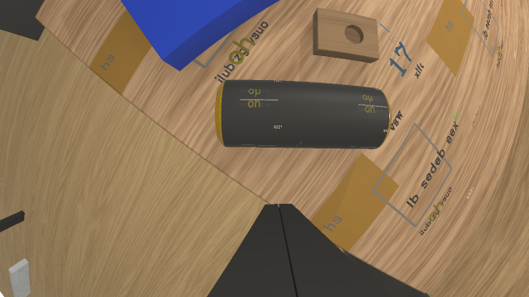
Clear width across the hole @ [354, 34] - 2 cm
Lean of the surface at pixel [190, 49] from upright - 0 deg
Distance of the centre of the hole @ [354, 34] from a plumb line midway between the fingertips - 15 cm
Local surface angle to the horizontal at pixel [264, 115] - 5 deg
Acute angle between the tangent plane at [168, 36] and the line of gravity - 90 deg
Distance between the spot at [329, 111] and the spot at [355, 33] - 10 cm
